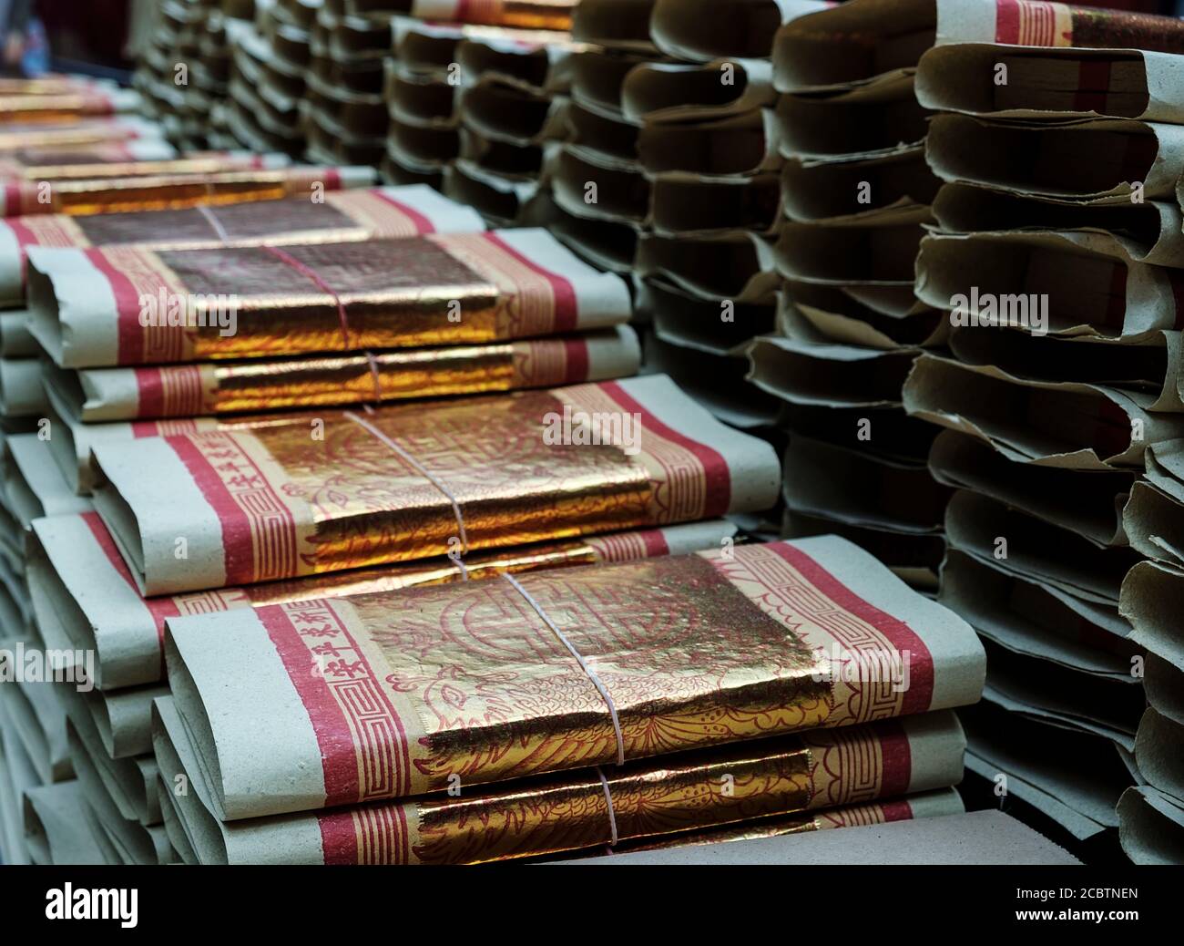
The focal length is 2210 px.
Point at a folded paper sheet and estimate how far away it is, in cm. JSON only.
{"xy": [556, 673], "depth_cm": 73.4}
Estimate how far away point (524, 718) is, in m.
0.711
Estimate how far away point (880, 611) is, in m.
0.785
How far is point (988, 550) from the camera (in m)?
0.815
